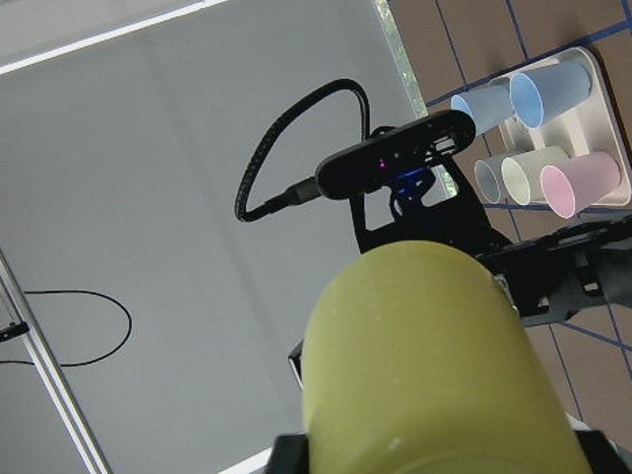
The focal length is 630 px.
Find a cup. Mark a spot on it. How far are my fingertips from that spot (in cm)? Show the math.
Where the fingertips would meet: pixel (439, 464), depth ≈ 16.0 cm
Cup: pixel (578, 181), depth ≈ 81.7 cm
Ahead = object depth − fingertip depth = 81.7 − 16.0 = 65.7 cm
Right of the fingertips ≈ 22.9 cm
Down from the fingertips ≈ -13.0 cm
Distance = √(ahead² + right² + down²) = √(65.7² + 22.9² + (-13.0)²) = 70.8 cm
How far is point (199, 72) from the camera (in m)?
1.941
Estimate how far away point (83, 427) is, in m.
1.213
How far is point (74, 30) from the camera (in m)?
1.822
